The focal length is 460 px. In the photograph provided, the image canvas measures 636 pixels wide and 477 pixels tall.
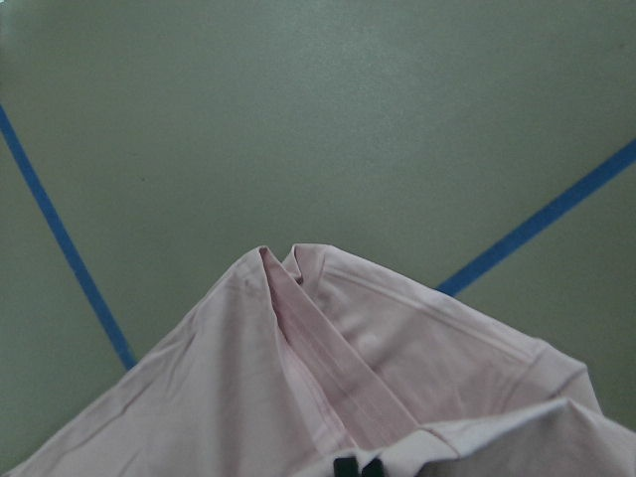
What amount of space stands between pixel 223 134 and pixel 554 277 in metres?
0.229

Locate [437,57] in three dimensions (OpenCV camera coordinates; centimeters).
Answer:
(7.7, -11.7, 29.9)

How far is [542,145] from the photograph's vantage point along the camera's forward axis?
10.72 inches

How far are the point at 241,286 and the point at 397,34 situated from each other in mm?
197

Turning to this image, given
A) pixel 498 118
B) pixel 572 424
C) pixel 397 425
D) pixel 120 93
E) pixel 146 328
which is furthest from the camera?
pixel 120 93

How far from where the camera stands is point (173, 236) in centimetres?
31.4

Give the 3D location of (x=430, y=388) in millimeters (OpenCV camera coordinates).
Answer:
(63, 85, 259)

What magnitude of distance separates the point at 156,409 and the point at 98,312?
0.079 meters

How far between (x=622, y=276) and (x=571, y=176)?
0.203 ft

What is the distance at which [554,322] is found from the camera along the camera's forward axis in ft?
0.829

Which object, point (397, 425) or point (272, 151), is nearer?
point (397, 425)

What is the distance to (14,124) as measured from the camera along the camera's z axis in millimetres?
365

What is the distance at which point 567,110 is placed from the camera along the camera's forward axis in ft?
0.897

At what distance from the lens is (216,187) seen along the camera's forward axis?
31.4cm

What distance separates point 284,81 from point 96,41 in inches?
6.53

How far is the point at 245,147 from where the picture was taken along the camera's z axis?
1.034 feet

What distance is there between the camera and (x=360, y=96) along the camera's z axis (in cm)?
30.4

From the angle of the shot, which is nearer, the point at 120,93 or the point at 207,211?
the point at 207,211

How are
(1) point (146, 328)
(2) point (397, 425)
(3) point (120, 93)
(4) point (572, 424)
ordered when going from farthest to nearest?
1. (3) point (120, 93)
2. (1) point (146, 328)
3. (2) point (397, 425)
4. (4) point (572, 424)

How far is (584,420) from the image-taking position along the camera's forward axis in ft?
0.681

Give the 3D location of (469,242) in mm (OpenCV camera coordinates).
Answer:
(88, 3, 270)

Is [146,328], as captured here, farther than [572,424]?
Yes

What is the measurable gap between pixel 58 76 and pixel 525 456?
0.409 meters
